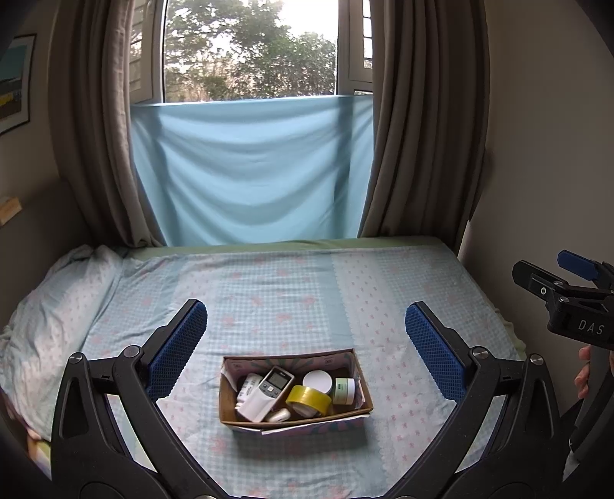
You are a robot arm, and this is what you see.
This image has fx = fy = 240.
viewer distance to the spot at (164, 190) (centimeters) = 108
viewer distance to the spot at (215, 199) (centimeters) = 114
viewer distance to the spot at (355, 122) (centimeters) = 102
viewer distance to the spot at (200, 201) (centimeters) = 114
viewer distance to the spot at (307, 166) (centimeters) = 111
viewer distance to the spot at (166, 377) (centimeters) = 7
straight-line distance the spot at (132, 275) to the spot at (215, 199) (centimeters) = 57
